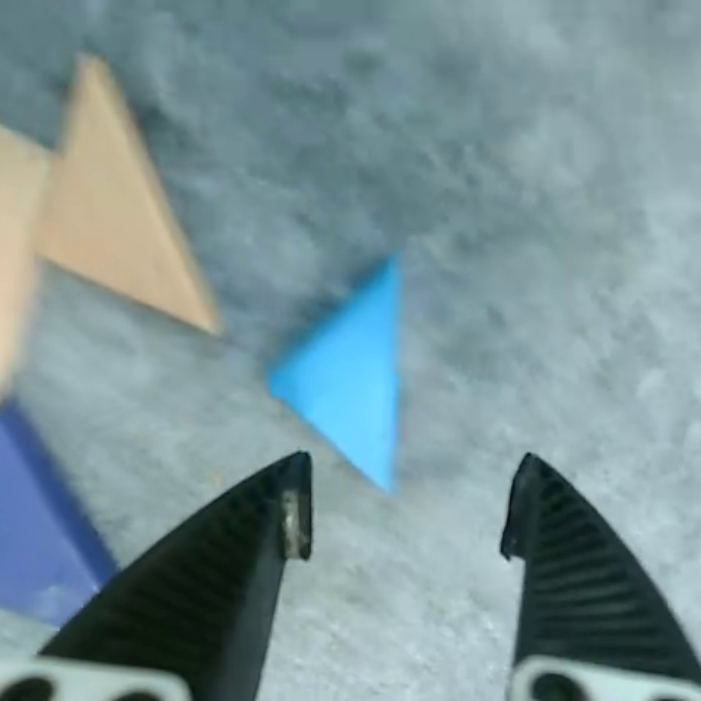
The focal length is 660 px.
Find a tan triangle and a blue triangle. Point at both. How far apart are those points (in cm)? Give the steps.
Tan triangle: pixel (121, 221), depth: about 11.2 cm
Blue triangle: pixel (346, 374), depth: about 12.2 cm
Offset across the image: about 4.6 cm
Depth offset = 12.2 - 11.2 = 1.0 cm
Distance = sqrt(offset across the image^2 + depth offset^2) = sqrt(4.6^2 + 1.0^2) = 4.7 cm
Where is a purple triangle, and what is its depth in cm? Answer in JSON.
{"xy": [13, 526], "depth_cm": 13.9}
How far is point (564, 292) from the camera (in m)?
0.125
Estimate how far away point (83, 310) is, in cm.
12.9
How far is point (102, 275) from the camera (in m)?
0.116
